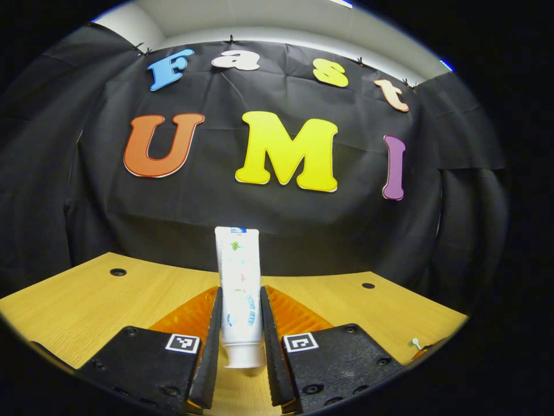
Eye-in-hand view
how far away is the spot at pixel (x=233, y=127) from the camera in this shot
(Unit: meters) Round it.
From the lens, the spot at pixel (x=233, y=127) is about 0.55 meters away.

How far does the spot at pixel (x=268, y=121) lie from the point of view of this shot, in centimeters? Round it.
The camera is separated from the spot at pixel (x=268, y=121) by 57 centimeters.

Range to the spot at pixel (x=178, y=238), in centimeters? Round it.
The distance from the camera to the spot at pixel (x=178, y=238) is 50 centimeters.

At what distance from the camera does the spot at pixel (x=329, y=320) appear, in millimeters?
From where the picture was taken, the spot at pixel (x=329, y=320) is about 348 millimeters away.

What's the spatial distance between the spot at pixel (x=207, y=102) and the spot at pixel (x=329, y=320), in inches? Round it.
The real-world distance between the spot at pixel (x=207, y=102) and the spot at pixel (x=329, y=320) is approximately 33 inches.

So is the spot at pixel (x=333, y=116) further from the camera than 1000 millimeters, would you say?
No

